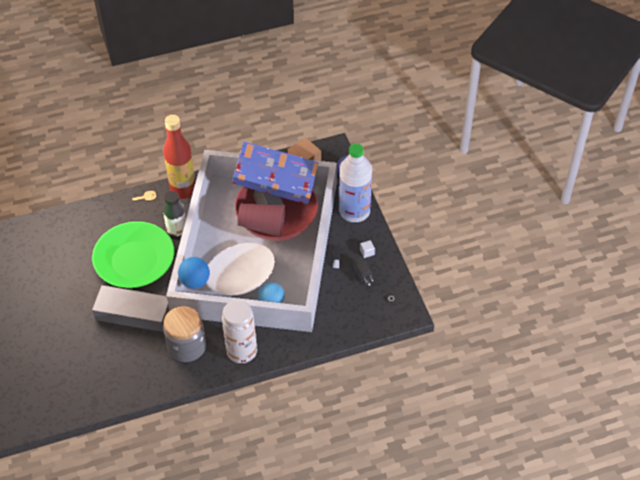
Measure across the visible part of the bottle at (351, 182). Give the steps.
Physical span ≈ 6.4 cm
Opposite edges: (340, 182), (370, 182)
Span in the image = 370 − 340 = 30 px
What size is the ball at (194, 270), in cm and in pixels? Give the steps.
Physical span ≈ 6.4 cm
Opposite edges: (194, 257), (194, 288)
Span in the image = 288 − 257 = 31 px
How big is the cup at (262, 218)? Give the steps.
Physical span ≈ 9.9 cm
Opposite edges: (238, 215), (283, 221)
Span in the image = √((283 − 238)² + (221 − 215)²) = 45 px
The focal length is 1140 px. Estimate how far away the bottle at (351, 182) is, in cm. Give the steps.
Depth = focal length × physical span ÷ span in the image = 1140 × 6.4 ÷ 30 = 243.2 cm
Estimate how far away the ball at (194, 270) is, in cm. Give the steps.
Depth = focal length × physical span ÷ span in the image = 1140 × 6.4 ÷ 31 = 235.4 cm
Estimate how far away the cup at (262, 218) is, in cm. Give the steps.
Depth = focal length × physical span ÷ span in the image = 1140 × 9.9 ÷ 45 = 250.8 cm
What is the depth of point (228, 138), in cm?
385.8
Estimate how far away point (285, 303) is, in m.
2.408
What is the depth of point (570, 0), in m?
3.579
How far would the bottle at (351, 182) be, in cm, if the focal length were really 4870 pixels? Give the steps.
Depth = focal length × physical span ÷ span in the image = 4870 × 6.4 ÷ 30 = 1038.9 cm
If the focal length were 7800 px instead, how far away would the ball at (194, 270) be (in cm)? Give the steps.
Depth = focal length × physical span ÷ span in the image = 7800 × 6.4 ÷ 31 = 1610.3 cm
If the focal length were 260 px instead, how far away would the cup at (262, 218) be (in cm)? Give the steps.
Depth = focal length × physical span ÷ span in the image = 260 × 9.9 ÷ 45 = 57.2 cm
